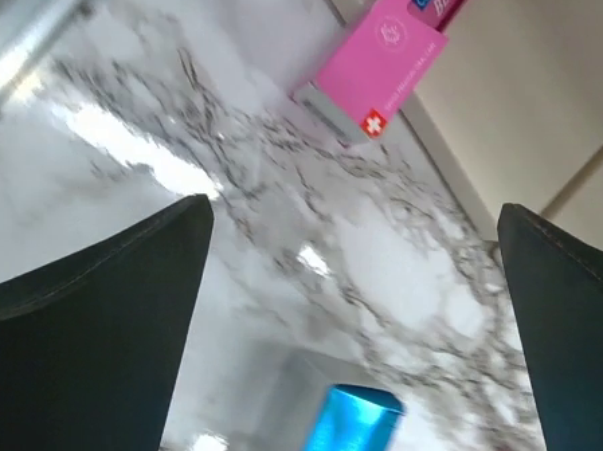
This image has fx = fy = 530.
How far do I shift left or right to line up with the pink box seen at (371, 75), in metres?
=> right by 0.006
Where along the depth axis is the pink box seen at (371, 75), counting from the camera, in metres? Just the number.
=> 0.220
